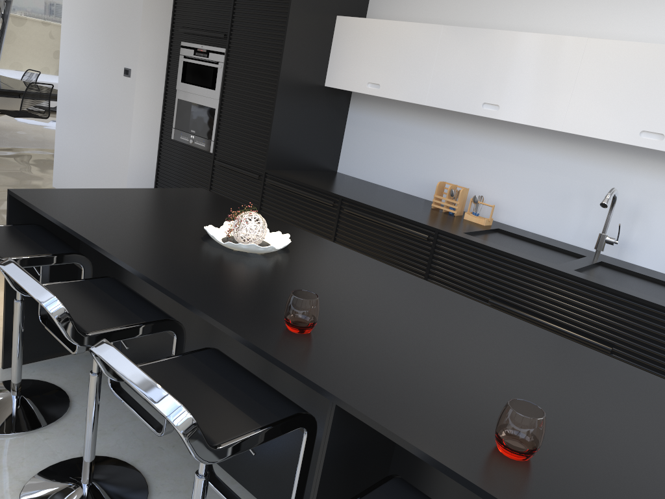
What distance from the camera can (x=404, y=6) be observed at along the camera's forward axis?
430cm

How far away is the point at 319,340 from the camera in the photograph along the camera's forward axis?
1577 mm

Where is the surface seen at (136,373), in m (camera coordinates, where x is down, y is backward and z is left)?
(0.27, -1.25, 0.43)

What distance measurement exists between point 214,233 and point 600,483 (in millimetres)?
1643

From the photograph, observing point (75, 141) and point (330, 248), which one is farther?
point (75, 141)

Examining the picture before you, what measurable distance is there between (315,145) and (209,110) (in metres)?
0.90

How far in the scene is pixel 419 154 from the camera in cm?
432

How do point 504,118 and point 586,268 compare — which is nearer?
point 586,268

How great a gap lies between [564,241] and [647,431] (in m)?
2.42

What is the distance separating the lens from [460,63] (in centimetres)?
367

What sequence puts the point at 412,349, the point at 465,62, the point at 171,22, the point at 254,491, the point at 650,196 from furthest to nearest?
1. the point at 171,22
2. the point at 465,62
3. the point at 650,196
4. the point at 254,491
5. the point at 412,349

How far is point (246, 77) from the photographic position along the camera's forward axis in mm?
4313

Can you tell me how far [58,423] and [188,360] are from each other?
1.17 metres

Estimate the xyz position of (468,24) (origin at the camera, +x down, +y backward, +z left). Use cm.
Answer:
(-156, -398, -94)

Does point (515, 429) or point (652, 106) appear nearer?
point (515, 429)

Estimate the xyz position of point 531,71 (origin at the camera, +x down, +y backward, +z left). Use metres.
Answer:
(-1.05, -3.38, -1.17)

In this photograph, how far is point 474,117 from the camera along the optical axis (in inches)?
158

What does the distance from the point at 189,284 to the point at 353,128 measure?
3178 millimetres

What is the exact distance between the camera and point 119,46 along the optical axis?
4.92 m

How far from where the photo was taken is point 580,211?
359 cm

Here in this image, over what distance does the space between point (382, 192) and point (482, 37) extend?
4.10 feet

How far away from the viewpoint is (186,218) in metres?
2.53

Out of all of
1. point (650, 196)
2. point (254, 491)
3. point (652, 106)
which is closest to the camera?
point (254, 491)
